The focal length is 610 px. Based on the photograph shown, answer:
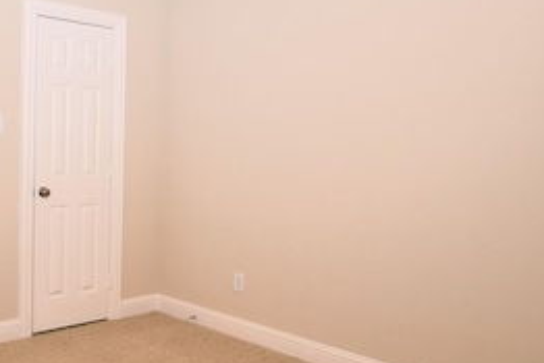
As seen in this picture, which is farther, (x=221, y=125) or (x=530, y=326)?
(x=221, y=125)

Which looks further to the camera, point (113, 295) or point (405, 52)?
point (113, 295)

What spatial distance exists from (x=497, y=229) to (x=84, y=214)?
238cm

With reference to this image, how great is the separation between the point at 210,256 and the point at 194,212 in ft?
1.08

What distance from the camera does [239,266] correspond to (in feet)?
13.1

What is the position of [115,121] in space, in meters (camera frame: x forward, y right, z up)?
(4.10, -1.09, 0.42)

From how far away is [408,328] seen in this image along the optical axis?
132 inches

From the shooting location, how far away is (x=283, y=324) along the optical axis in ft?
12.4

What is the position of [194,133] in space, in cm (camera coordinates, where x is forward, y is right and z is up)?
(425, -55, 34)

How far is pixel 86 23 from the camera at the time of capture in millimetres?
3861

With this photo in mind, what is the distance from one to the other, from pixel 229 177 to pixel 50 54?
1.41m

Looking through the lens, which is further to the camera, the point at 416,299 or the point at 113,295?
the point at 113,295

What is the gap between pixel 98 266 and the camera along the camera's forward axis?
4054 mm

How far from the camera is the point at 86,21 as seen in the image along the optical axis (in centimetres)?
385

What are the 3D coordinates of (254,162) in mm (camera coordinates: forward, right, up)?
(3908, -132, 119)

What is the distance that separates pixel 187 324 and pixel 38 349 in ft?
3.61

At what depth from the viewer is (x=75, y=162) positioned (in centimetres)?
387

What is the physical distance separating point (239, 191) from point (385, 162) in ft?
3.27

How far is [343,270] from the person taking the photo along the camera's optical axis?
3538 mm

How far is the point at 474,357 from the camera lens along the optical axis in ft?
10.4

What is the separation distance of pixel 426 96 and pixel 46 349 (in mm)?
2490
